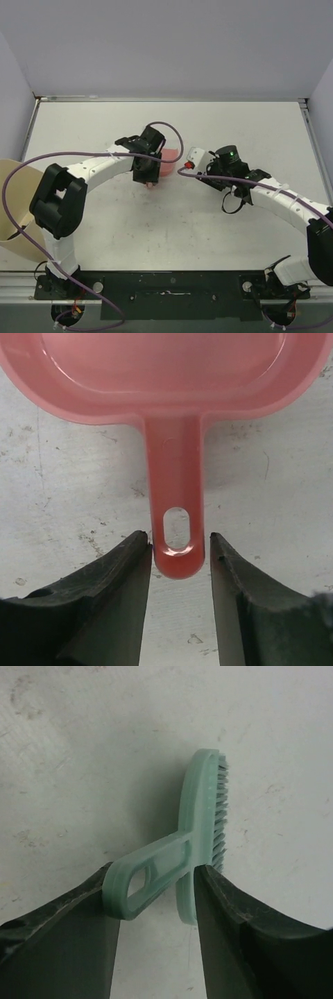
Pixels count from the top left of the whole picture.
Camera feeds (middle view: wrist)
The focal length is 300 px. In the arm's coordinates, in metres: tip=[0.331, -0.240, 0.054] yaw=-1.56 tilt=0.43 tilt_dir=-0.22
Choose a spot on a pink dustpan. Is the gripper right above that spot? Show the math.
Pink dustpan: at (165, 374)
Spot straight below the gripper: (173, 500)
Offset right in the image ≈ -0.002 m
Offset up in the image ≈ 0.072 m
Image right, in the arm's axes = (cos(yaw), sin(yaw)) = (cos(-1.56), sin(-1.56)) = (0.011, -1.000)
Image up, in the arm's axes = (-sin(yaw), cos(yaw)) = (1.000, 0.011)
Move = offset right · image right + offset up · image up = -0.002 · (0.011, -1.000) + 0.072 · (1.000, 0.011) = (0.072, 0.003) m
Goal = tip + move = (0.331, -0.240) + (0.072, 0.003) = (0.403, -0.237) m
Distance to move = √(0.072² + 0.003²) = 0.072 m
Lined up (within 0.02 m)? 0.072 ≥ 0.02, so no
